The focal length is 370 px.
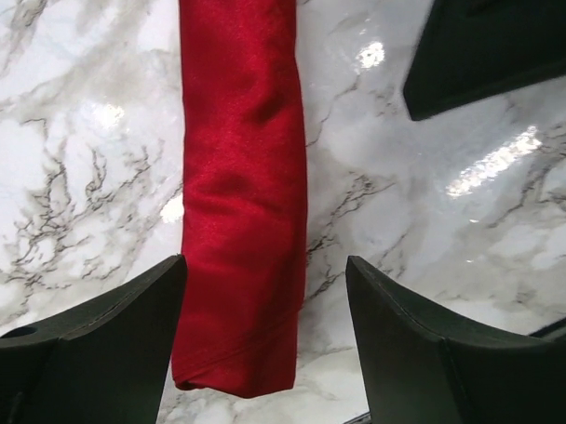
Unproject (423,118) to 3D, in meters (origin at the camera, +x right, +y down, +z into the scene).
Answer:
(0.048, -0.032, 0.125)

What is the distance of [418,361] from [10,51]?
257mm

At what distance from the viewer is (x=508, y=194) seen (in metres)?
0.178

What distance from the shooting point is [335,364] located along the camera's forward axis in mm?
209

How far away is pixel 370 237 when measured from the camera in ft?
0.631

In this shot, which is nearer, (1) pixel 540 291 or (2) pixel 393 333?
(2) pixel 393 333

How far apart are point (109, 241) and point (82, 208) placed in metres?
0.025

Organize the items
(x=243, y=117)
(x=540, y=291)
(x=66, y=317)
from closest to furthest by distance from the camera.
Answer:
(x=66, y=317), (x=243, y=117), (x=540, y=291)

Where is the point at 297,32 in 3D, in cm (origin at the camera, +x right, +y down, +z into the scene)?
(0.7, -8.8, 18.0)

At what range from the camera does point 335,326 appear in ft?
0.672

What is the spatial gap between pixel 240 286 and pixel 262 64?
10.0 centimetres

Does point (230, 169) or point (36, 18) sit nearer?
point (230, 169)

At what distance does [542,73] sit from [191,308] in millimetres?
167

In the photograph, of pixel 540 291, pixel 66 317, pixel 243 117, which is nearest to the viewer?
pixel 66 317

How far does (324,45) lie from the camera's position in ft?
0.588

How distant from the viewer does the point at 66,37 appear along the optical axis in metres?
0.200

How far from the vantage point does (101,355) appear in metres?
0.080

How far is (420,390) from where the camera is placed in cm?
7.4

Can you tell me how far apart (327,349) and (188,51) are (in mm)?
173

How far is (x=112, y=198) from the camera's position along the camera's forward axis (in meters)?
0.213

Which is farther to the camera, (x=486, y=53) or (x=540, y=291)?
(x=540, y=291)

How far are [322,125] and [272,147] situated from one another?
0.129 feet

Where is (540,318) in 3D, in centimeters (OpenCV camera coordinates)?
(13.3, 5.5, 18.6)
